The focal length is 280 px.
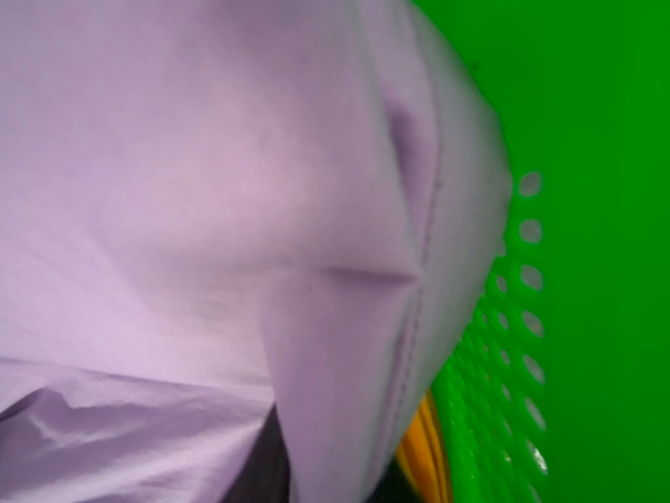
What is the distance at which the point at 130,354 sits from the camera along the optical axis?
3.48 inches

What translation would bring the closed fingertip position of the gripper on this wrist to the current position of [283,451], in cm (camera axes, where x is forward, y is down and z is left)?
(-2.5, -0.3, 0.7)

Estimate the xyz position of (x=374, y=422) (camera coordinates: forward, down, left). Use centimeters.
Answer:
(7.1, 3.9, -0.9)

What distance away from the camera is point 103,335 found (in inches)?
3.31

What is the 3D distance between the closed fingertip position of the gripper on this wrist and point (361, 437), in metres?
0.03

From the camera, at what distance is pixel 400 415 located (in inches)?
3.11

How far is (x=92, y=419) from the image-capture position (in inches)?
4.09

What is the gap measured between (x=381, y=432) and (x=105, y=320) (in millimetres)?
86

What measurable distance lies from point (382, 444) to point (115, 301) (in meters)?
0.08

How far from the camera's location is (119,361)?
9.0cm

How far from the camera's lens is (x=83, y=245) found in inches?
2.78

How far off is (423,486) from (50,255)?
0.19m

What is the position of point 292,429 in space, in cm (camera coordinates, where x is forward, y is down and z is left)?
(6.7, 3.9, 1.0)

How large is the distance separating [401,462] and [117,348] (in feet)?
0.29

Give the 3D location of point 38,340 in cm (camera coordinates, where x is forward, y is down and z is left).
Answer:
(8.7, 2.8, 9.9)

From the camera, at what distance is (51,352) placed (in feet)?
0.29

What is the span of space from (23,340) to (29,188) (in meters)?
0.06

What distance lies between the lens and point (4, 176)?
0.204 feet

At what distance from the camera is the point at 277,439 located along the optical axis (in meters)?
0.07
